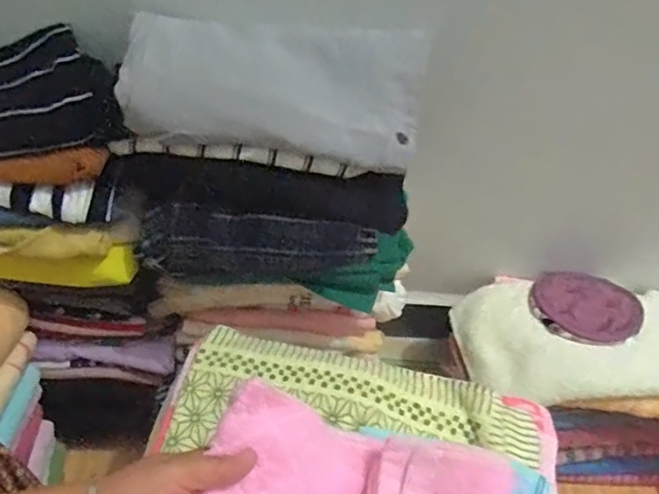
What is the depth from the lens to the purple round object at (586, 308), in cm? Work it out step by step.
Edges: (528, 293), (643, 323)
Physical span parallel to the image plane ≈ 16.2 cm
Span in the image = √((643 − 528)² + (323 − 293)²) = 119 px
Focal length ≈ 580 px
Depth = focal length × physical span / span in the image = 580 × 16.2 / 119 = 79.0 cm
